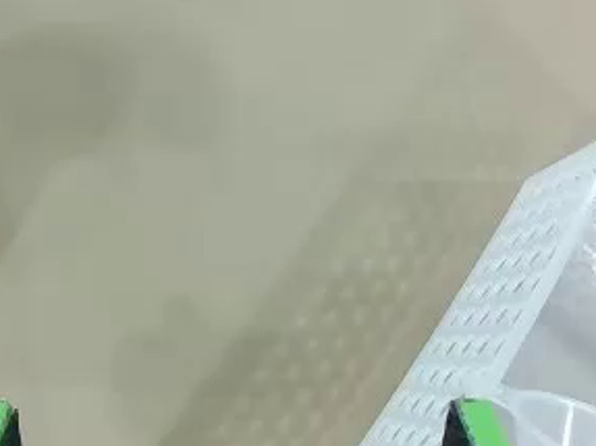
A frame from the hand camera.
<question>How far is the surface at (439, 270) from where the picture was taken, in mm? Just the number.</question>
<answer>290</answer>
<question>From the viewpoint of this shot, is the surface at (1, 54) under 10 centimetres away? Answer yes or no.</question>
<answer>no</answer>
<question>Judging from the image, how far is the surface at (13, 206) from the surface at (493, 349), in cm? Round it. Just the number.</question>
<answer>17</answer>
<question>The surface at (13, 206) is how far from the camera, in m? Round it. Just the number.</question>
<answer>0.25</answer>
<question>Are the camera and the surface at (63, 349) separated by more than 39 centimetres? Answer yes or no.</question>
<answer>no</answer>
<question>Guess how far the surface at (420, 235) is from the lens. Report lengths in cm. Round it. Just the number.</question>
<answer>29</answer>
